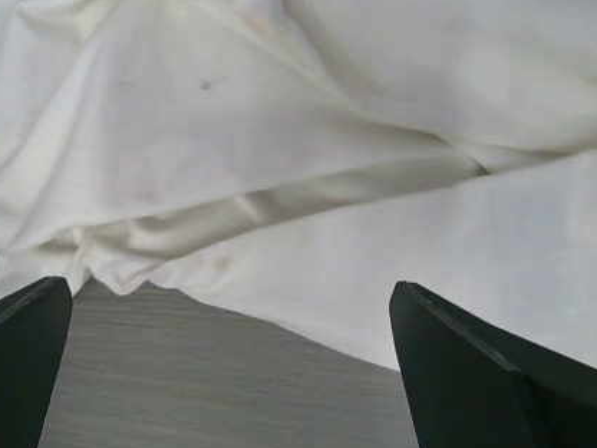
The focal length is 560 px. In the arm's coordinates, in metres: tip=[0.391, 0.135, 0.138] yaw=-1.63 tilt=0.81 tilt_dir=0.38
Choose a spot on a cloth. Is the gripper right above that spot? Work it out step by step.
Cloth: pixel (277, 99)
Spot straight below the gripper: (335, 226)
Error right in the picture ≈ -0.028 m
Error up in the picture ≈ 0.057 m
Picture right, in the arm's axes = (cos(yaw), sin(yaw)) = (cos(-1.63), sin(-1.63)) = (-0.059, -0.998)
Picture up, in the arm's axes = (-sin(yaw), cos(yaw)) = (0.998, -0.059)
Move = error right × picture right + error up × picture up = -0.028 × (-0.059, -0.998) + 0.057 × (0.998, -0.059) = (0.059, 0.025) m
New position = tip + move = (0.391, 0.135) + (0.059, 0.025) = (0.450, 0.160) m
Length of the move = √(0.059² + 0.025²) = 0.064 m
Lined up (within 0.02 m)? 0.064 ≥ 0.02, so no
